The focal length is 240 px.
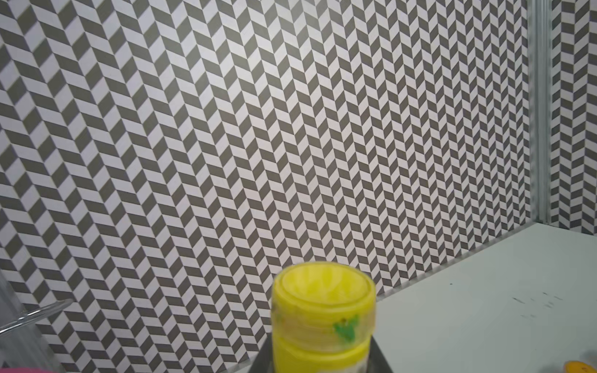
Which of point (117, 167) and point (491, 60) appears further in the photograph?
point (491, 60)

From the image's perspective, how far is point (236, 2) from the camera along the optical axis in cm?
42.0

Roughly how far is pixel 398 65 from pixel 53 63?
1.907 ft

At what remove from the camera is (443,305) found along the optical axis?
49.3 centimetres

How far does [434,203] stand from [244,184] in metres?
0.454

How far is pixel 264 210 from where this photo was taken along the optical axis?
48.7 cm

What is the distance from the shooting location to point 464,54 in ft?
1.808

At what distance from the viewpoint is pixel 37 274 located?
0.411 m

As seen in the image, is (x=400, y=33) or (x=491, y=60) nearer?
(x=400, y=33)

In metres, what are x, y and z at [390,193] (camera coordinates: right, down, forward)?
(0.212, 0.017, 0.554)

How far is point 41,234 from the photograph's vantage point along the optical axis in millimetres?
405

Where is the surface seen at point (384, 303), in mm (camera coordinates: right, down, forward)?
(199, 255, 547)

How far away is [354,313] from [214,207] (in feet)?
1.401

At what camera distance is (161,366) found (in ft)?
1.589

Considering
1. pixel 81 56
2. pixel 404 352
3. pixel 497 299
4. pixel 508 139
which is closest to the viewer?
pixel 81 56

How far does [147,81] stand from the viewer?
40.5 cm

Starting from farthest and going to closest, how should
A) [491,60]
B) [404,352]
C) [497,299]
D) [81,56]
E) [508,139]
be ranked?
[508,139], [491,60], [497,299], [404,352], [81,56]

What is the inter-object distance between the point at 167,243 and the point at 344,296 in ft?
1.508

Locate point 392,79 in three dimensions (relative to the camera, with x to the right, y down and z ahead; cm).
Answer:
(19.8, -20.8, 51.5)

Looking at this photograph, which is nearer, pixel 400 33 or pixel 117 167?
pixel 117 167

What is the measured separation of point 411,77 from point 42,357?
832 millimetres

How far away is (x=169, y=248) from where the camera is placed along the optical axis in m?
0.455

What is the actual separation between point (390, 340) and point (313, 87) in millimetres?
477
